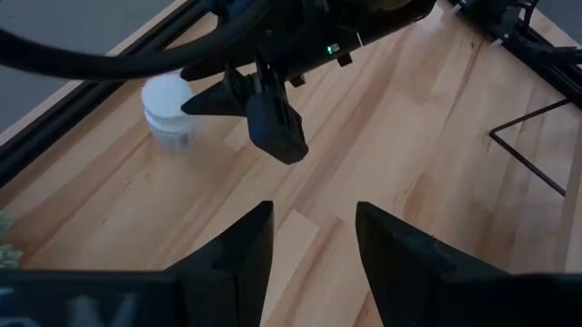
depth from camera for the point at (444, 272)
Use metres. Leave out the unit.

0.059

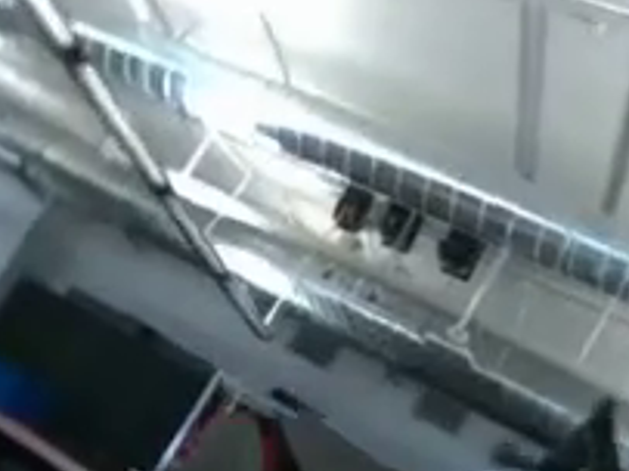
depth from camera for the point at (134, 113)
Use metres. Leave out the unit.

5.310

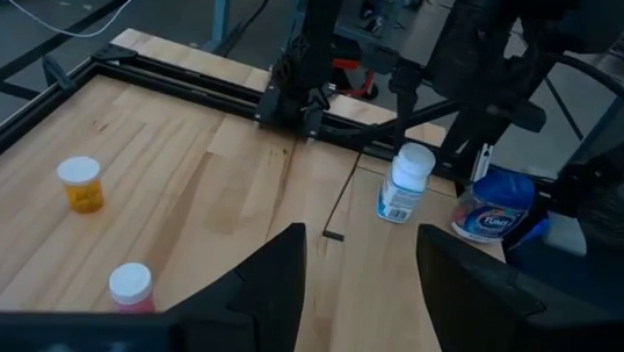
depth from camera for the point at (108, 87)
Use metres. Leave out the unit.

0.715

